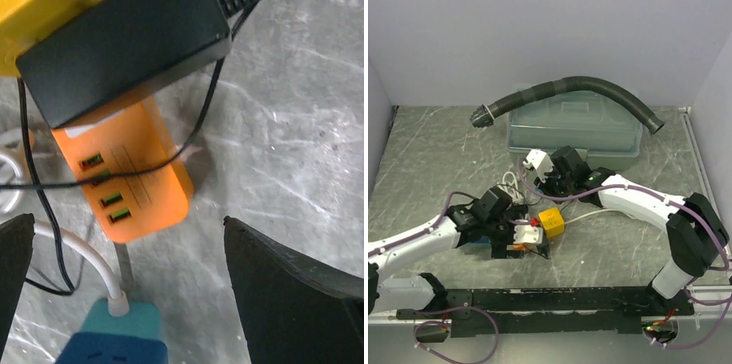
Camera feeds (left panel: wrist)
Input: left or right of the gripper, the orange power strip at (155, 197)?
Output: Right, judging by the image.
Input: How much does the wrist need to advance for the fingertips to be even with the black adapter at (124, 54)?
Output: 0.020 m.
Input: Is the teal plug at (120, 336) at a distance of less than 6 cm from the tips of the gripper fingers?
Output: No.
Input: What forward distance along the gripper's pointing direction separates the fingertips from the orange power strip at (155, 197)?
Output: 0.018 m forward.
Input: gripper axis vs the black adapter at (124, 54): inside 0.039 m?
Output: No.
